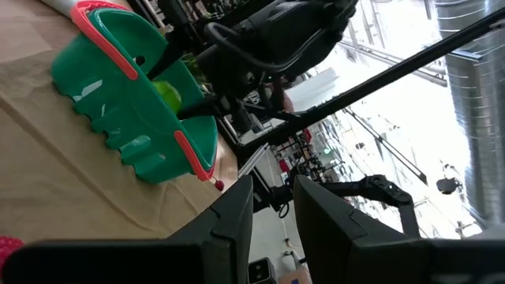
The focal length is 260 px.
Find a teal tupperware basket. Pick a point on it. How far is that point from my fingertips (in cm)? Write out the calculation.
Where the fingertips would meet: at (277, 189), depth ≈ 11.0 cm
Teal tupperware basket: at (166, 145), depth ≈ 29.1 cm
Forward = object depth - fingertip depth = 29.1 - 11.0 = 18.1 cm
Right of the fingertips ≈ -11.0 cm
Down from the fingertips ≈ -1.8 cm
Straight-line distance = √(forward² + right² + down²) = √(18.1² + (-11.0)² + (-1.8)²) = 21.3 cm
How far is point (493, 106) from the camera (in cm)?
223.7
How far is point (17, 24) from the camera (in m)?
0.271
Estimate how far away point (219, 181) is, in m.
0.569
